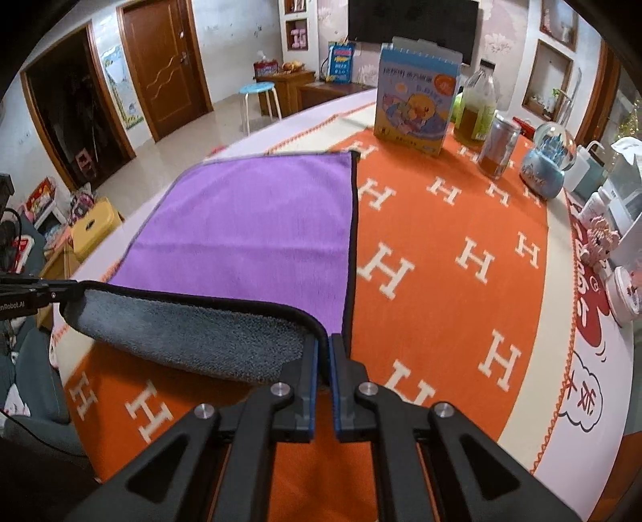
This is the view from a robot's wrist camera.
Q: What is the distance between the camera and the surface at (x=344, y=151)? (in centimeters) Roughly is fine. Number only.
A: 33
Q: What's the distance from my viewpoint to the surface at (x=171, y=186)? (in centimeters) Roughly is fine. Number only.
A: 33
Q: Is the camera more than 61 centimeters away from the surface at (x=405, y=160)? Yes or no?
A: no
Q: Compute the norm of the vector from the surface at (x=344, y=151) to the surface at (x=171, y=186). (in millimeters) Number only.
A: 281
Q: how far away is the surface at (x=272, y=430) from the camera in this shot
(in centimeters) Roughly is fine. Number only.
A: 6
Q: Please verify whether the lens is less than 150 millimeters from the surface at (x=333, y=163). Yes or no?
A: no
